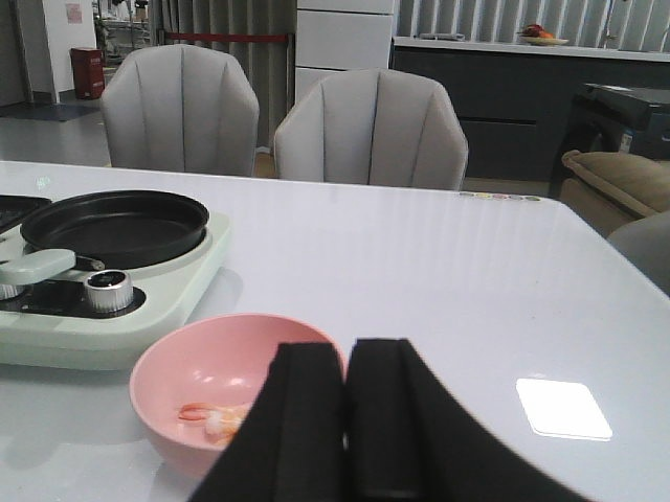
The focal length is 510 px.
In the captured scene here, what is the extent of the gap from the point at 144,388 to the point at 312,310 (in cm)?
21.8

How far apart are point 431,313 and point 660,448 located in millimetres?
215

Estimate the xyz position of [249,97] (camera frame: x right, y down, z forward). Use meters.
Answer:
(-0.267, -0.457, 1.670)

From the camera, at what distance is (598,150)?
5.996 ft

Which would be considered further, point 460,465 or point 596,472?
point 596,472

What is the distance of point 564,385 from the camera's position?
427 millimetres

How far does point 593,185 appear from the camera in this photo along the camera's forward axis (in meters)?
1.484

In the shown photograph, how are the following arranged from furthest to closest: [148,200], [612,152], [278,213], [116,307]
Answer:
1. [612,152]
2. [278,213]
3. [148,200]
4. [116,307]

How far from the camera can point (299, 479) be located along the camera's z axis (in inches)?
2.79

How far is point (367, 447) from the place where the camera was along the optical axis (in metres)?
0.081

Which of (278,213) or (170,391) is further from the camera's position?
(278,213)

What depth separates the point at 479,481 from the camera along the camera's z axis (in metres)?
0.067

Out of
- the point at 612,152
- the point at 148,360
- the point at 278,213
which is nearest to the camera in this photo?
the point at 148,360

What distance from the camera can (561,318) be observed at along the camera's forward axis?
1.728 ft

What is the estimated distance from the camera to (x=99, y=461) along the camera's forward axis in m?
0.328

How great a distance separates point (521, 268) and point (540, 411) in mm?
266

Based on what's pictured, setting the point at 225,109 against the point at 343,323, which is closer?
the point at 343,323

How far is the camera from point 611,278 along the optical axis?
623 mm

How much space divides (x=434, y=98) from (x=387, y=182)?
9.25 inches

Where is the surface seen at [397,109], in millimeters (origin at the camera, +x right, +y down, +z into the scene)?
(165, -330, 1313)

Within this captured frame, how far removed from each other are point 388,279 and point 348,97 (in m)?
0.851

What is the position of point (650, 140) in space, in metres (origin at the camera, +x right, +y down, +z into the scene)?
(0.991, -0.307, 1.620)
